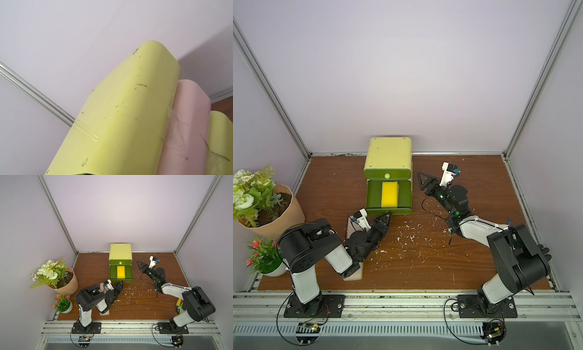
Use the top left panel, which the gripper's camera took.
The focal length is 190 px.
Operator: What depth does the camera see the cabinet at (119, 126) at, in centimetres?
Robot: Approximately 18.9cm.
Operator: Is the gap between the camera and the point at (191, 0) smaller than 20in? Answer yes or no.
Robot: Yes.
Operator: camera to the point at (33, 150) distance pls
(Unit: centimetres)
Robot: 69.4cm or so.
